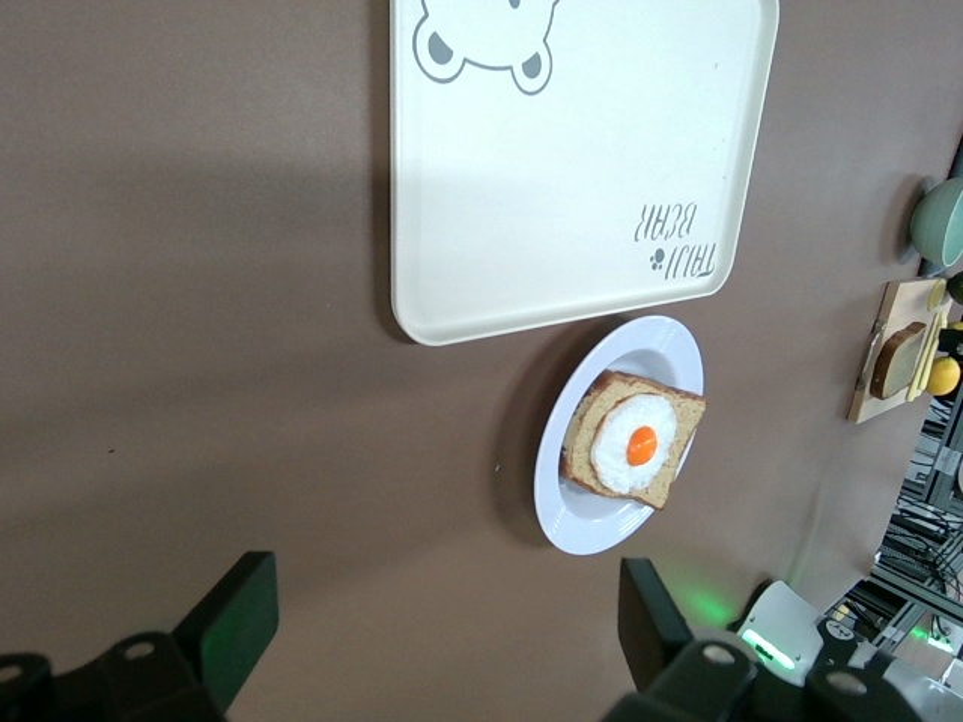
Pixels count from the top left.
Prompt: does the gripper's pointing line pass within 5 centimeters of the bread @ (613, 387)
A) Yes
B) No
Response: B

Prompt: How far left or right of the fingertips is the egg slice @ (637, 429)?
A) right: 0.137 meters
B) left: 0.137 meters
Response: A

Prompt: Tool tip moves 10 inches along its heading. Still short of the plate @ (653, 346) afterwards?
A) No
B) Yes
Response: B

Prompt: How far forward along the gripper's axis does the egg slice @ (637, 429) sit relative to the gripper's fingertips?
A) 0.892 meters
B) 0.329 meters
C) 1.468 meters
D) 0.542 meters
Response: B

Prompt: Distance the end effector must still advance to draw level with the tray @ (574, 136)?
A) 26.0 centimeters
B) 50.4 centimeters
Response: A

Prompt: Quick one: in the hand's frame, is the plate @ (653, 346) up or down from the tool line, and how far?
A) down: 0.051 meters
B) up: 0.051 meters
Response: B

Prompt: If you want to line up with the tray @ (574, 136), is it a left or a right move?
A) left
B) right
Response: B

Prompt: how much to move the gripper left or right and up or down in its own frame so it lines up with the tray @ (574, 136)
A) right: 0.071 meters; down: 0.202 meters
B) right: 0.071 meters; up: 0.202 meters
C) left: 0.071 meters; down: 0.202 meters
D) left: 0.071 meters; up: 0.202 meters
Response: B

